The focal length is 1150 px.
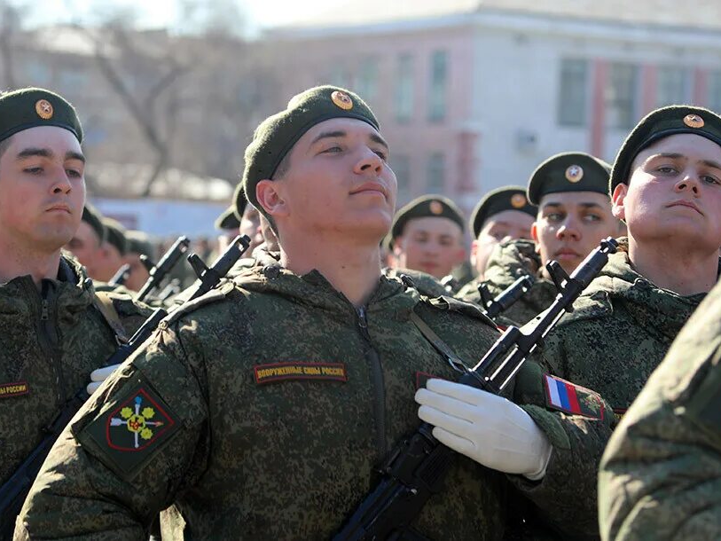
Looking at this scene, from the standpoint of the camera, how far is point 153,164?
3944cm

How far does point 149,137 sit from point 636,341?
35.0m

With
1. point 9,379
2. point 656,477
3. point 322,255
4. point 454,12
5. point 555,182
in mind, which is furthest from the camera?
point 454,12

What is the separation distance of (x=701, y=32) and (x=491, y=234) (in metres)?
31.3

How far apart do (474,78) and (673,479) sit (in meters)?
33.4

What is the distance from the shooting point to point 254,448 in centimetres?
323

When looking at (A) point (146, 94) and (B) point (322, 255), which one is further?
(A) point (146, 94)

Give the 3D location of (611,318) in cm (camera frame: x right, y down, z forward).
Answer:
(90, 17, 414)

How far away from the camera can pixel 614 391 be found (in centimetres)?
399

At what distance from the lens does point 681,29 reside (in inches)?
1433

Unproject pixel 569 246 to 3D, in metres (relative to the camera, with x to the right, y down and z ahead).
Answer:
(1.07, -0.13, 5.88)

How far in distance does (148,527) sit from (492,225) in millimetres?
5139

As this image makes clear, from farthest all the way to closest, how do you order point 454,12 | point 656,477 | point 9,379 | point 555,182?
point 454,12 > point 555,182 > point 9,379 > point 656,477

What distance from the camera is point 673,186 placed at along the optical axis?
4.12m

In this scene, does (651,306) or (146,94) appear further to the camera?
(146,94)

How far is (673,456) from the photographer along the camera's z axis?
6.89 ft

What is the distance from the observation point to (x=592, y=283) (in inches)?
170

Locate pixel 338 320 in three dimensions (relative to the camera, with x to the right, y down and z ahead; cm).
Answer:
(-7, 15, 348)

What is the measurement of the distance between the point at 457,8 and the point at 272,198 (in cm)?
3249

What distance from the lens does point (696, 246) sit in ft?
13.7

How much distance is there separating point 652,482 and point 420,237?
22.9ft

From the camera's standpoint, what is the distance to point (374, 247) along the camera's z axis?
143 inches

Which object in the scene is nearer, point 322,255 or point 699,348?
point 699,348
